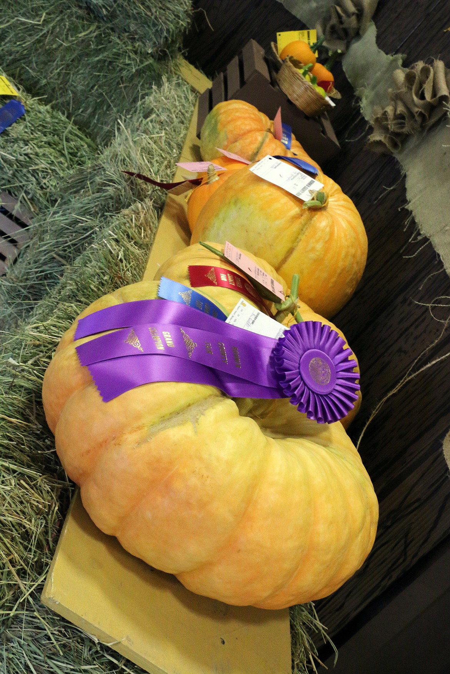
Along the camera's viewing axis, the wooden crate @ (269, 100) is 1429 mm out.
The distance separating the purple grand champion rosette @ (216, 356) and the white paper tag @ (287, 177) is roughly 406 mm.
Of the red ribbon @ (164, 184) and the white paper tag @ (287, 177), the one with the larger depth is the red ribbon.
The breadth of the decorative orange gourd @ (212, 478) is about 399 mm.
In real life, the wicker basket is about 188 mm long.
The wooden crate @ (269, 100) is approximately 319 mm in width.
Relative to the camera, the decorative orange gourd @ (212, 478) sits at a depth of 655 mm.
